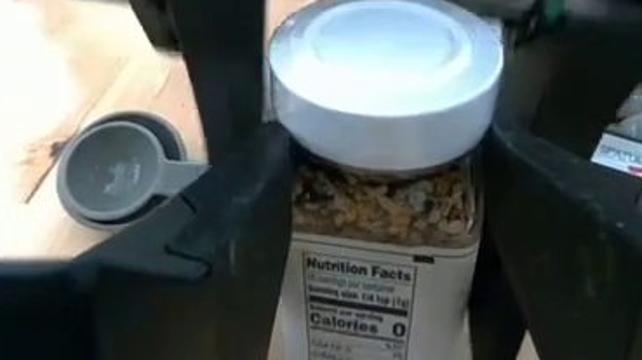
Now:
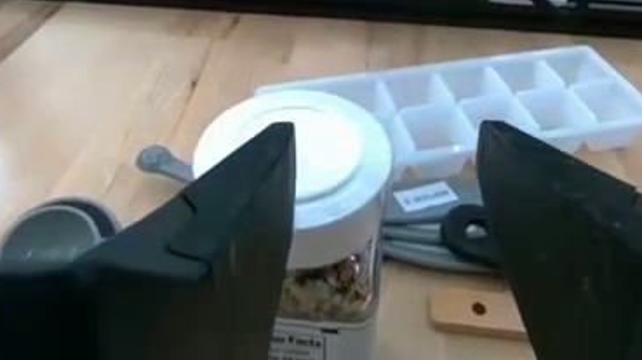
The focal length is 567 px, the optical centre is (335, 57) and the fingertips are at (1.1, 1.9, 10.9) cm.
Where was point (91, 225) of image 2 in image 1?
[154, 142]
